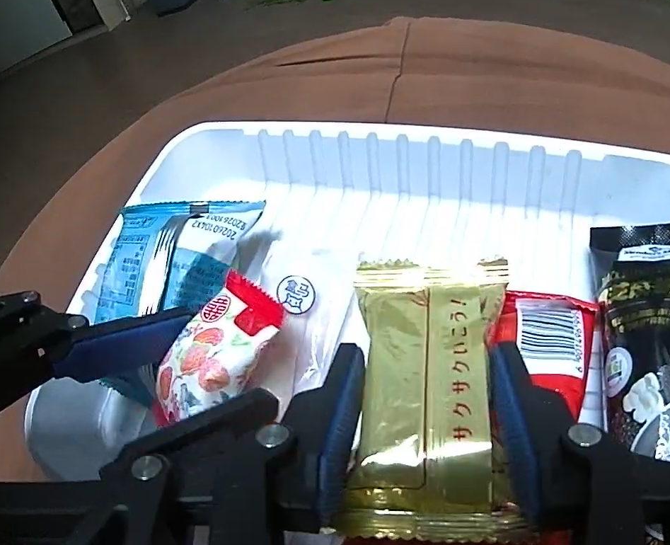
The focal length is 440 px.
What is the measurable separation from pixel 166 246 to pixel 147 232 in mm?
15

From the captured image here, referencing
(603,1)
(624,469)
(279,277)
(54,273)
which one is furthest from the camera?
(603,1)

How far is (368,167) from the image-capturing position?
0.663ft

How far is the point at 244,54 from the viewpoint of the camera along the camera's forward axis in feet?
4.556

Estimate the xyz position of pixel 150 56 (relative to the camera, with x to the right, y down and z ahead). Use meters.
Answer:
(-0.903, -0.952, 1.710)

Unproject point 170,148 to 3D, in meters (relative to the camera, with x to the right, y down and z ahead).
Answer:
(-0.098, -0.068, 0.233)

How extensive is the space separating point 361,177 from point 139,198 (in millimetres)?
121

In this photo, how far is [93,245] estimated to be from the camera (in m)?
0.267

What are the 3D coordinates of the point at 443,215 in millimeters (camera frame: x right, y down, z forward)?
(48, -26, 190)

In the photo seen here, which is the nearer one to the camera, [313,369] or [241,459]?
[241,459]

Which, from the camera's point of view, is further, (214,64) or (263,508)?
(214,64)

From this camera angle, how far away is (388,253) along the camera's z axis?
18.7cm

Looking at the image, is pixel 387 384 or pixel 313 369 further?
pixel 313 369

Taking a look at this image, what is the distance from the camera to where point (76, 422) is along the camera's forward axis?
0.178 m

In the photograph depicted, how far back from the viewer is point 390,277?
0.121 metres

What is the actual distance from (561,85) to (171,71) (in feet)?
5.522

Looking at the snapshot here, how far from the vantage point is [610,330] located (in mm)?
118

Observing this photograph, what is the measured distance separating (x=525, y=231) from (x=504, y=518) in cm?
12.9

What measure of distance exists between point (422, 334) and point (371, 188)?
0.117 m

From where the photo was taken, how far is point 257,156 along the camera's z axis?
0.226 metres

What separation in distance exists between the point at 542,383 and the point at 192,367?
11.5 cm

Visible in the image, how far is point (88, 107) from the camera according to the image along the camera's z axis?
1.681m

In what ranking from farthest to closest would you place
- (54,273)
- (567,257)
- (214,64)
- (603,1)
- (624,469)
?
(214,64), (603,1), (54,273), (567,257), (624,469)
